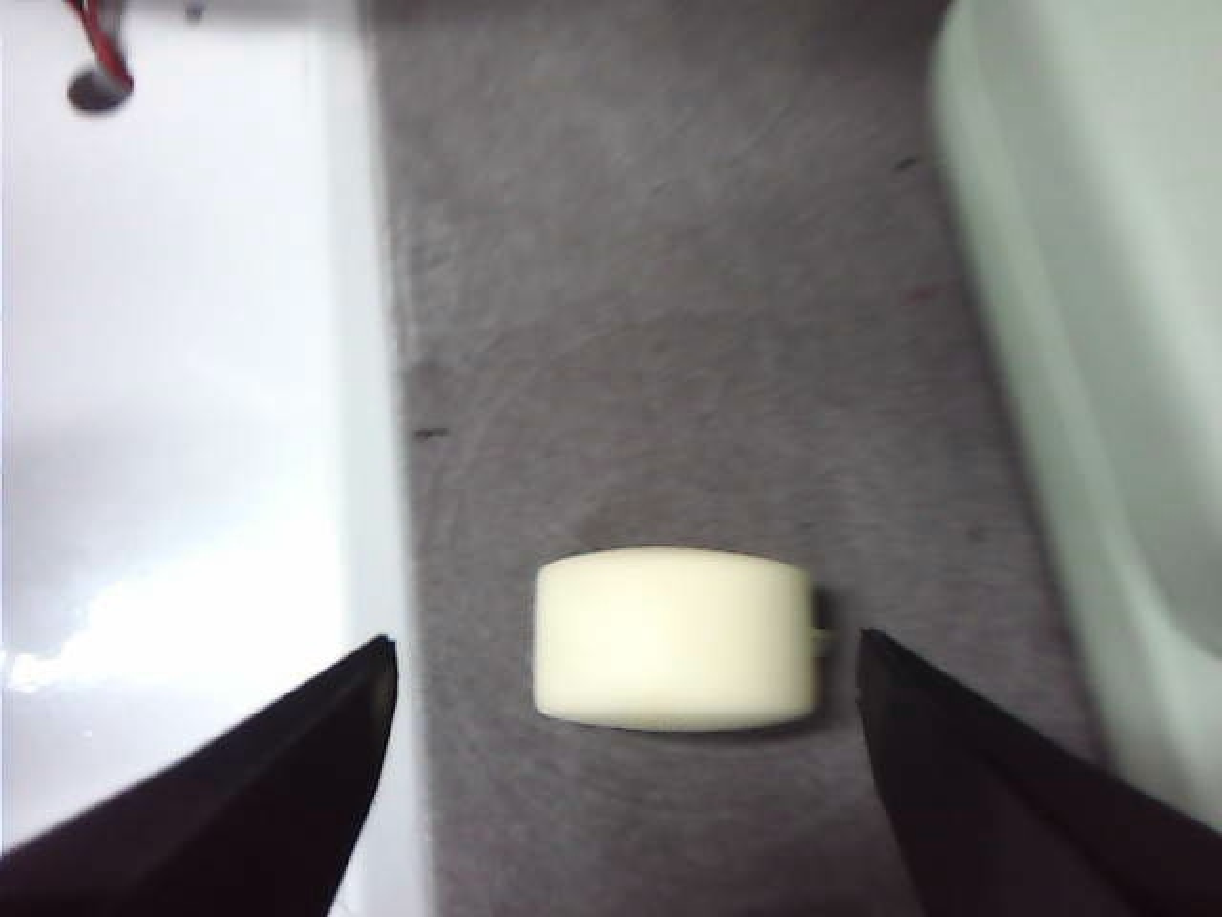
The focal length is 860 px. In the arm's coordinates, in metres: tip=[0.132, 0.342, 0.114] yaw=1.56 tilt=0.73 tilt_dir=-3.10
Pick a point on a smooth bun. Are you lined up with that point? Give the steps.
Smooth bun: pixel (673, 635)
Spot straight below the gripper: (640, 692)
Error right in the picture ≈ 0.007 m
Error up in the picture ≈ 0.010 m
Picture right, in the arm's axes = (cos(yaw), sin(yaw)) = (cos(1.56), sin(1.56)) = (0.011, 1.000)
Picture up, in the arm's axes = (-sin(yaw), cos(yaw)) = (-1.000, 0.011)
Move = error right * picture right + error up * picture up = 0.007 * (0.011, 1.000) + 0.010 * (-1.000, 0.011) = (-0.010, 0.007) m
New position = tip + move = (0.132, 0.342) + (-0.010, 0.007) = (0.122, 0.349) m
Length of the move = sqrt((-0.010)^2 + 0.007^2) = 0.012 m
Lined up (within 0.02 m)? 0.012 < 0.02, so yes
